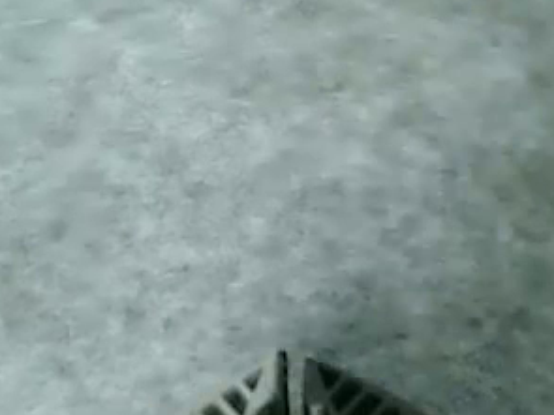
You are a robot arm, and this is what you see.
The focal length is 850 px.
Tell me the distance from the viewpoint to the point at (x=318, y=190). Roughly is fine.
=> From where the picture was taken, the point at (x=318, y=190) is about 15 centimetres away.
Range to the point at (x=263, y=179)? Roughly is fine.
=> From the viewpoint of this photo, the point at (x=263, y=179) is 15 centimetres away.
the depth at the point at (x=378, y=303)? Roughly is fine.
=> Measured from the camera, the point at (x=378, y=303) is 15 centimetres away.
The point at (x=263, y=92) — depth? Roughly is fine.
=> From the lens, the point at (x=263, y=92) is about 15 centimetres away.
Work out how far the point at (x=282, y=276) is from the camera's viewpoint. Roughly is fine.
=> The point at (x=282, y=276) sits 15 centimetres from the camera.
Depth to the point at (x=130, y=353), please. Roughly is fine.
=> The depth of the point at (x=130, y=353) is 15 centimetres.
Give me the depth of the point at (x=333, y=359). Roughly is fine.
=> The point at (x=333, y=359) sits 14 centimetres from the camera.
